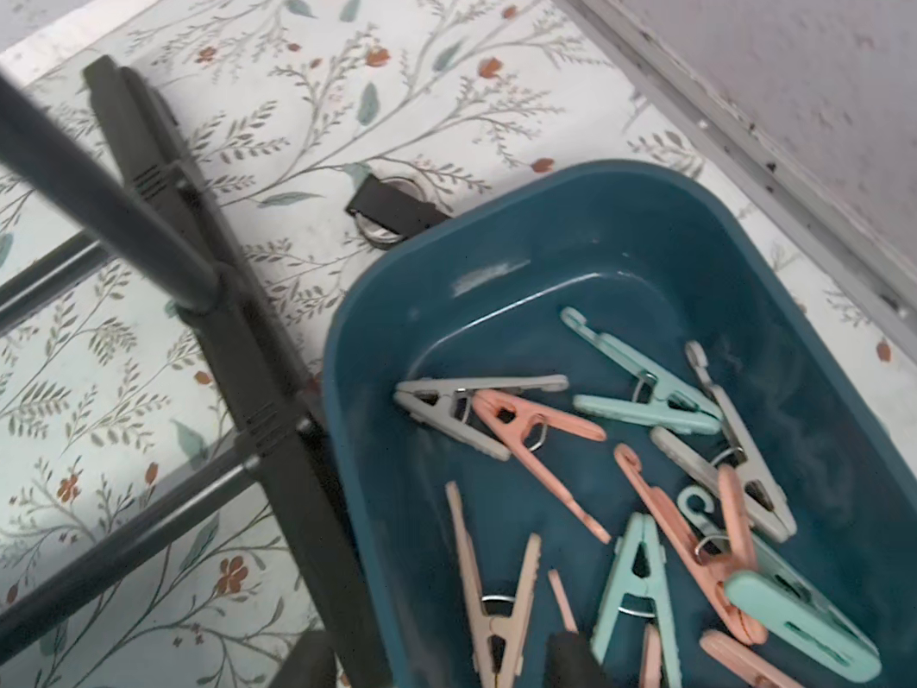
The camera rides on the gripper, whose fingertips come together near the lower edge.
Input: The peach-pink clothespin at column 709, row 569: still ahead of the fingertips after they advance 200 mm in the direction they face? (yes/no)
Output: no
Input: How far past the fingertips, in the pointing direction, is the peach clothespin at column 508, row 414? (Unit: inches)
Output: Roughly 6.2 in.
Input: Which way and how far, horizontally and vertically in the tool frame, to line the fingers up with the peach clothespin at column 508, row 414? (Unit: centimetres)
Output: The in-plane displacement from the gripper axis to the peach clothespin at column 508, row 414 amounts to 2.9 cm to the right and 5.9 cm down.
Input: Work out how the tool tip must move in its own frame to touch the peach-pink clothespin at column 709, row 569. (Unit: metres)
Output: Move the gripper 0.099 m to the right, 0.081 m down and 0.095 m forward.
